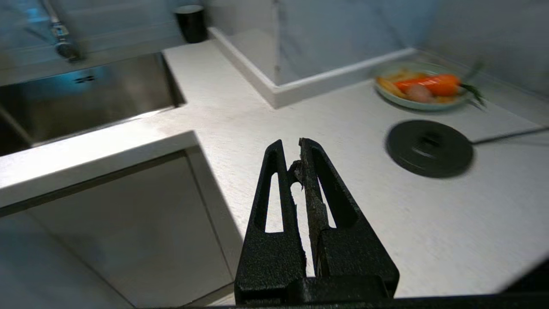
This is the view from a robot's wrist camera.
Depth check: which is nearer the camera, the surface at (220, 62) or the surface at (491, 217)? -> The surface at (491, 217).
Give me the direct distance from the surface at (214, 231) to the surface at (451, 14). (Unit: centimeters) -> 81.7 centimeters.
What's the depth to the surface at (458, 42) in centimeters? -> 62.0 centimeters.
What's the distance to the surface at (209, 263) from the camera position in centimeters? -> 91.4 centimeters.
